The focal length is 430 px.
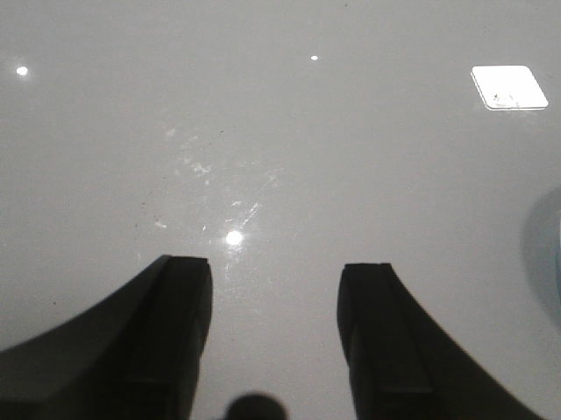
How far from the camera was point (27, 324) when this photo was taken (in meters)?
0.29

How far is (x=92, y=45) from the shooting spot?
0.47 meters

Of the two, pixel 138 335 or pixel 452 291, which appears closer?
pixel 138 335

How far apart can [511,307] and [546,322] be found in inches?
0.91

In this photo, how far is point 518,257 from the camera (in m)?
0.32

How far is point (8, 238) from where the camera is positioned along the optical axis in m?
0.33

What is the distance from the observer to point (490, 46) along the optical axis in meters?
0.48

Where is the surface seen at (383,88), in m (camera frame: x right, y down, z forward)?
(0.103, -0.103, 0.434)

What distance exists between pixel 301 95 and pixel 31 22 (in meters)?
0.33

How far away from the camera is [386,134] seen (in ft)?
1.30

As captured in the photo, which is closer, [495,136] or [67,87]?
[495,136]

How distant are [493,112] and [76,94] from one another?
405mm

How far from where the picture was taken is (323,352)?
0.914 feet

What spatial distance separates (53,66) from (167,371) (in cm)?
46.1

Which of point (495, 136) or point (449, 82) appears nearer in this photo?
point (495, 136)

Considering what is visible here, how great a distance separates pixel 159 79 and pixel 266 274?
0.804ft

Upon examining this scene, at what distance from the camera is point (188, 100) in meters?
0.42

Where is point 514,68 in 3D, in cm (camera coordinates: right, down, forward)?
(24.4, -12.8, 45.4)

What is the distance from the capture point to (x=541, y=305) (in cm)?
29.9

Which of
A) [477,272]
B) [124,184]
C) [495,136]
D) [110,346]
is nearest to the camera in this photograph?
[110,346]

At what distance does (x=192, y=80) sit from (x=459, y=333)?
332 mm

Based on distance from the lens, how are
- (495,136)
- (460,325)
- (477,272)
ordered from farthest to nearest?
(495,136)
(477,272)
(460,325)

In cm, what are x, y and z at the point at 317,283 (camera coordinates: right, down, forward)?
(2.6, 6.7, 30.7)
